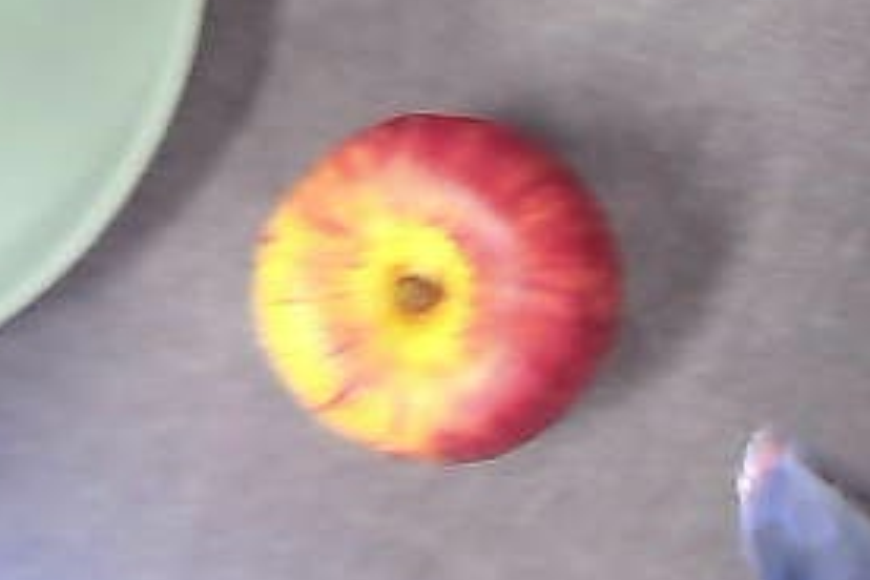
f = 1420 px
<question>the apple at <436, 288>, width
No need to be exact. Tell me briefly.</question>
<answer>7 cm or so.</answer>
